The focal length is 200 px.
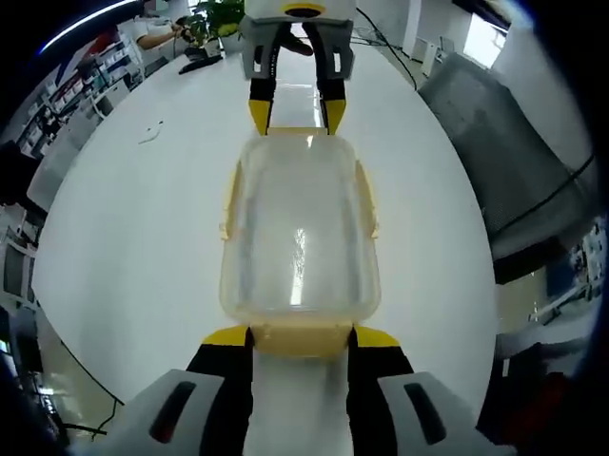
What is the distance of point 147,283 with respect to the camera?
179 mm

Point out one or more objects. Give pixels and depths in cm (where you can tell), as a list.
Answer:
- clear plastic food container (300, 237)
- grey chair (505, 143)
- plant (213, 14)
- white table (133, 219): 21.3 cm
- small scrap (152, 136): 29.1 cm

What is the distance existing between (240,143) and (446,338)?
0.353 metres

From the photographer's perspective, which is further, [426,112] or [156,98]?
[156,98]

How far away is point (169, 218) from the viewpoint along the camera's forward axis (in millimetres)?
210

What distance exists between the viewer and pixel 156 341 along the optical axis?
15.4cm

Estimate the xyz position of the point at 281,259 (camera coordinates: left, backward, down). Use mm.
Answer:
(14, -143, 18)

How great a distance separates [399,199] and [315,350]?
0.186 meters

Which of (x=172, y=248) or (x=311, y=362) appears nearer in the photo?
(x=311, y=362)

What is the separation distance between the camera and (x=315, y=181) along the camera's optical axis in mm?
181

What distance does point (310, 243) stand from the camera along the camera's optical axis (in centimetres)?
14.9

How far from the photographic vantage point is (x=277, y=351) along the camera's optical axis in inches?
4.23

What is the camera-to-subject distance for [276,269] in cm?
14.0

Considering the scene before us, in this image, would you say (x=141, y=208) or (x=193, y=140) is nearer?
(x=141, y=208)

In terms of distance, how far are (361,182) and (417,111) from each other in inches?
11.44

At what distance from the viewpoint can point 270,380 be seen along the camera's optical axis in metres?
0.144

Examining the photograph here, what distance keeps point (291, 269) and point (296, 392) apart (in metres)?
0.117

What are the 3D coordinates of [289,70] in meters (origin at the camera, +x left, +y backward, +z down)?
(0.028, -0.370, -0.403)
